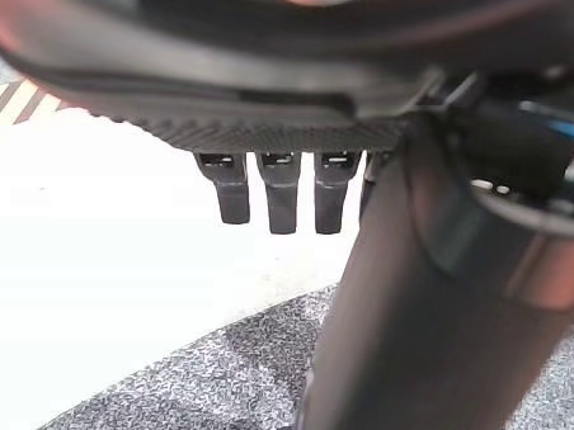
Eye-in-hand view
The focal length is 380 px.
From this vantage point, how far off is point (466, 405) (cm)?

6.4cm.

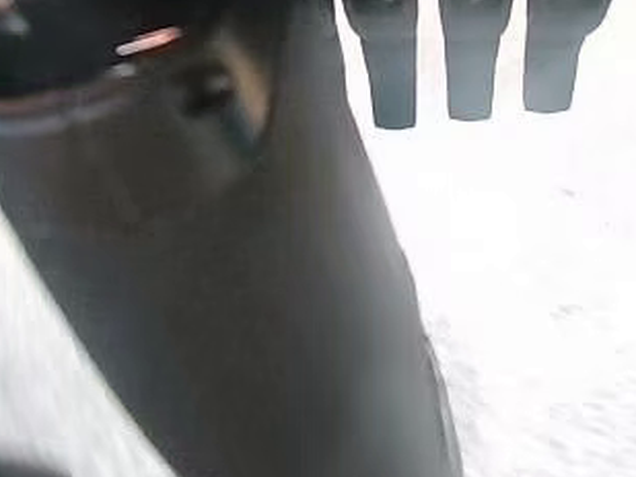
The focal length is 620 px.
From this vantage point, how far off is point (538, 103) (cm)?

11.8cm.

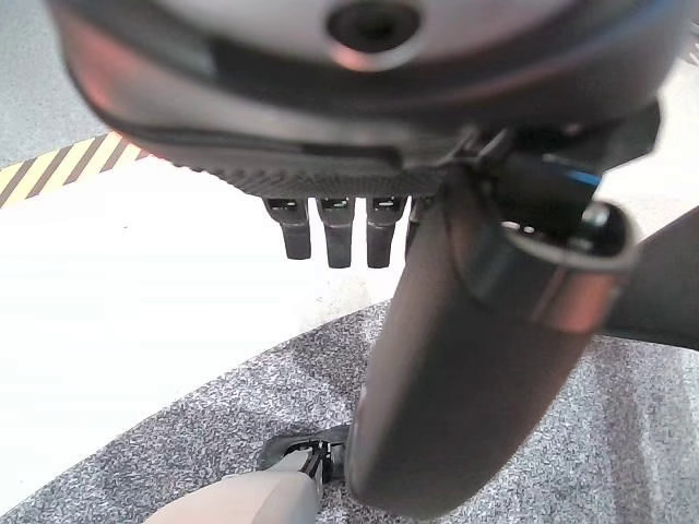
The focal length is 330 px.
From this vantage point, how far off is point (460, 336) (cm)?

6.1cm.

